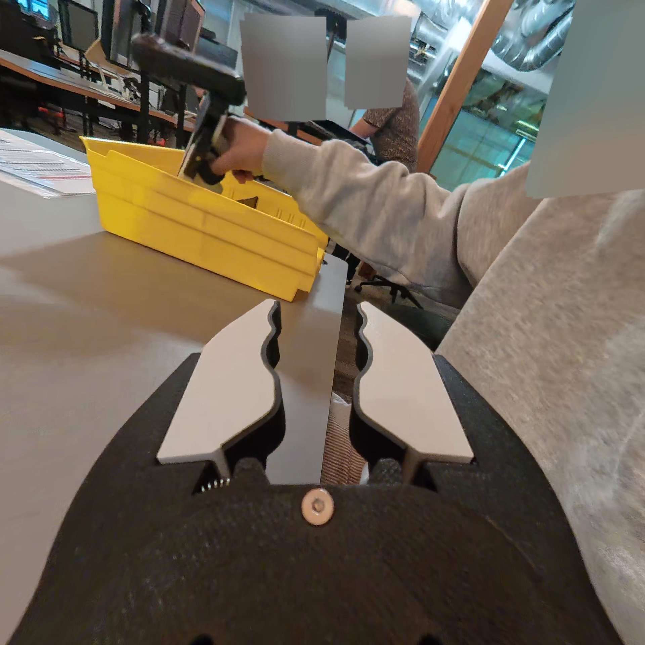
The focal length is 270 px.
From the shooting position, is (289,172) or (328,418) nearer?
(328,418)

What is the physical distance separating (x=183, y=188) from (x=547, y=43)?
13.323ft

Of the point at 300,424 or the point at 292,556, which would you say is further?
the point at 300,424

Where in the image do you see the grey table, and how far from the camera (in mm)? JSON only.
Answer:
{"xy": [122, 314], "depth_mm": 248}

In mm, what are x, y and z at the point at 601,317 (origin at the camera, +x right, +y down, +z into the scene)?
(171, -3, 165)

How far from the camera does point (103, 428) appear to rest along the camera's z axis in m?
0.164

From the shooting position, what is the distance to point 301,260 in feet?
1.127

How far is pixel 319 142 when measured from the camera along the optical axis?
1484 mm

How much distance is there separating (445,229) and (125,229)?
0.421 meters

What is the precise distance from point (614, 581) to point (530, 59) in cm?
444.0

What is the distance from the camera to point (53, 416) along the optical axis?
0.526 feet

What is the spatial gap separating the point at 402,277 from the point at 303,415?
28.0 centimetres

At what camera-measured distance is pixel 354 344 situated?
1761mm

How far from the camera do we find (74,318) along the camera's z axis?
0.736ft

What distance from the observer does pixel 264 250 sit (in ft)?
1.125

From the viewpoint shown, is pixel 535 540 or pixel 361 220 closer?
pixel 535 540

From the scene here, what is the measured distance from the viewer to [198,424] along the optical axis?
0.228 ft

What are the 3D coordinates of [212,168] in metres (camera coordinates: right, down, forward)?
(-0.157, -0.220, 0.387)
